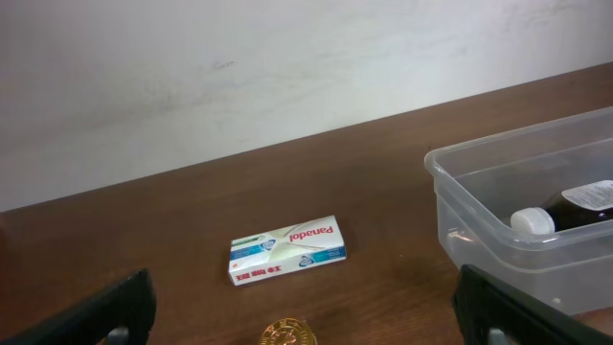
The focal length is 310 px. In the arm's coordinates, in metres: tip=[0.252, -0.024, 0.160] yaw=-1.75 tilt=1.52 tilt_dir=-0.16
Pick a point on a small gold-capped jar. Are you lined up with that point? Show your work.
Small gold-capped jar: at (292, 331)
Spot straight below the gripper: below the picture
Error right in the picture ≈ -0.033 m
Error up in the picture ≈ 0.067 m
Picture right, in the arm's axes = (cos(yaw), sin(yaw)) = (cos(-1.75), sin(-1.75)) = (-0.178, -0.984)
Picture up, in the arm's axes = (-sin(yaw), cos(yaw)) = (0.984, -0.178)
Move = error right × picture right + error up × picture up = -0.033 × (-0.178, -0.984) + 0.067 × (0.984, -0.178) = (0.072, 0.021) m
New position = tip + move = (0.252, -0.024) + (0.072, 0.021) = (0.324, -0.003) m
Distance to move = √(0.072² + 0.021²) = 0.075 m
Lined up (within 0.02 m)? 0.075 ≥ 0.02, so no
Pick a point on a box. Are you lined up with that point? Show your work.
Box: at (299, 247)
Spot straight below the gripper: below the picture
Error right in the picture ≈ -0.039 m
Error up in the picture ≈ 0.180 m
Picture right, in the arm's axes = (cos(yaw), sin(yaw)) = (cos(-1.75), sin(-1.75)) = (-0.178, -0.984)
Picture up, in the arm's axes = (-sin(yaw), cos(yaw)) = (0.984, -0.178)
Move = error right × picture right + error up × picture up = -0.039 × (-0.178, -0.984) + 0.180 × (0.984, -0.178) = (0.184, 0.006) m
New position = tip + move = (0.252, -0.024) + (0.184, 0.006) = (0.436, -0.018) m
Distance to move = √(0.184² + 0.006²) = 0.184 m
Lined up (within 0.02 m)? 0.184 ≥ 0.02, so no
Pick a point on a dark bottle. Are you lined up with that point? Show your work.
Dark bottle: at (579, 206)
Spot straight below the gripper: below the picture
Error right in the picture ≈ 0.225 m
Error up in the picture ≈ 0.164 m
Picture right, in the arm's axes = (cos(yaw), sin(yaw)) = (cos(-1.75), sin(-1.75)) = (-0.178, -0.984)
Picture up, in the arm's axes = (-sin(yaw), cos(yaw)) = (0.984, -0.178)
Move = error right × picture right + error up × picture up = 0.225 × (-0.178, -0.984) + 0.164 × (0.984, -0.178) = (0.121, -0.251) m
New position = tip + move = (0.252, -0.024) + (0.121, -0.251) = (0.373, -0.275) m
Distance to move = √(0.121² + (-0.251)²) = 0.279 m
Lined up (within 0.02 m)? 0.279 ≥ 0.02, so no
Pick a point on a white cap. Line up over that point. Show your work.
White cap: at (531, 219)
Spot straight below the gripper: below the picture
Error right in the picture ≈ 0.181 m
Error up in the picture ≈ 0.161 m
Picture right, in the arm's axes = (cos(yaw), sin(yaw)) = (cos(-1.75), sin(-1.75)) = (-0.178, -0.984)
Picture up, in the arm's axes = (-sin(yaw), cos(yaw)) = (0.984, -0.178)
Move = error right × picture right + error up × picture up = 0.181 × (-0.178, -0.984) + 0.161 × (0.984, -0.178) = (0.126, -0.207) m
New position = tip + move = (0.252, -0.024) + (0.126, -0.207) = (0.378, -0.231) m
Distance to move = √(0.126² + (-0.207)²) = 0.242 m
Lined up before moving (within 0.02 m)? 0.242 ≥ 0.02, so no
